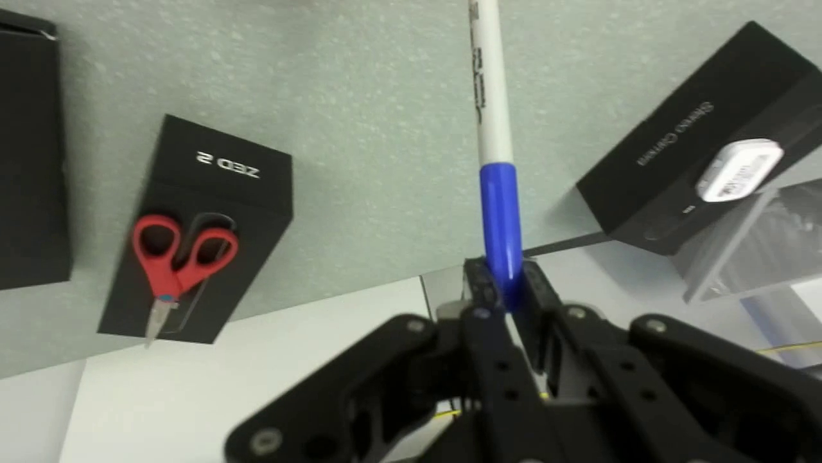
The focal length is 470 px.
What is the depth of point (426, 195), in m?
0.48
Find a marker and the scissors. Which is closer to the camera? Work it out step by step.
Marker: at (498, 171), depth ~ 16.5 cm
Scissors: at (172, 281), depth ~ 37.0 cm
Depths: 16.5 < 37.0
Closer: marker
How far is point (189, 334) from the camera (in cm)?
45.1
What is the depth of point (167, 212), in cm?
32.9
